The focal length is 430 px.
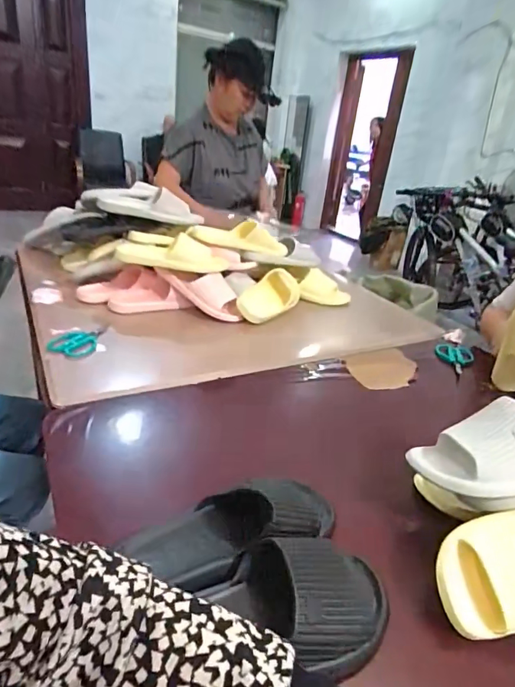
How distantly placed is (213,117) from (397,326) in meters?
1.171

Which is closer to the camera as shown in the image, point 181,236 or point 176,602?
point 176,602

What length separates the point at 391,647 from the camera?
16.62 inches

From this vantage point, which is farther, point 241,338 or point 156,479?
point 241,338

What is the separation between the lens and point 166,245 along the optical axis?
45.01 inches

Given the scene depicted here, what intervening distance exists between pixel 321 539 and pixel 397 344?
728 mm

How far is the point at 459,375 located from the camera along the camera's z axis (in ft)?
3.139

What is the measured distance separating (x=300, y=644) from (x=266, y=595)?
0.057 m

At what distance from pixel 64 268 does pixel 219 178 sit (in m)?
0.756

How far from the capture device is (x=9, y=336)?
224.0cm

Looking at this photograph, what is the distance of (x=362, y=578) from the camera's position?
1.486 feet

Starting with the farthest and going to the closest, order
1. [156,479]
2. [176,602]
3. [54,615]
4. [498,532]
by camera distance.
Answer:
[156,479] > [498,532] > [176,602] > [54,615]

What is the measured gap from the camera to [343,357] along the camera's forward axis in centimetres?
96.4

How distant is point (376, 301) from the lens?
1268mm

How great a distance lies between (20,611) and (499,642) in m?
0.439

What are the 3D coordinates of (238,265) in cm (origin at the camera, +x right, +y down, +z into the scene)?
(-5.1, -20.4, 114.1)

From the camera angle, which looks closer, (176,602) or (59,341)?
(176,602)

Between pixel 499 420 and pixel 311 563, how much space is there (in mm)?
292

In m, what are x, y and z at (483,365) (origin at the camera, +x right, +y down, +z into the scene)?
(0.514, 0.050, 0.984)

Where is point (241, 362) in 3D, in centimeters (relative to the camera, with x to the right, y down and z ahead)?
(-3.7, 4.4, 98.7)

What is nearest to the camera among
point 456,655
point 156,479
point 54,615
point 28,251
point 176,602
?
point 54,615

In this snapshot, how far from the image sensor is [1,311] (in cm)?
219.5

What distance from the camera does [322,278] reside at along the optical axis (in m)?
1.300
